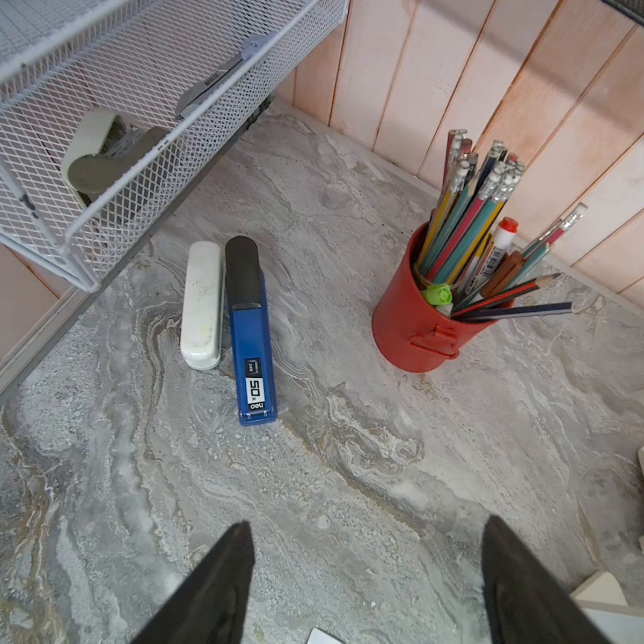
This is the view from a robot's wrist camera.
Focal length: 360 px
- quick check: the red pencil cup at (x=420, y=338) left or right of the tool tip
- Right
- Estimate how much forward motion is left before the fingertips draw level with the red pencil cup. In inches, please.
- 7.9 inches
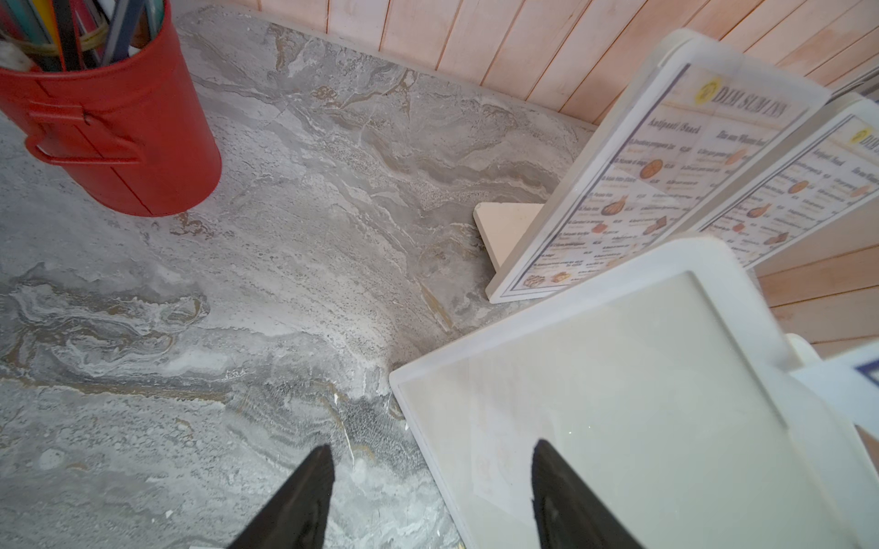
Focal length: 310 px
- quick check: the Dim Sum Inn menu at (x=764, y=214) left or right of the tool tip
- Right
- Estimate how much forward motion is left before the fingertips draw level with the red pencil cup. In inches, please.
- 4.5 inches
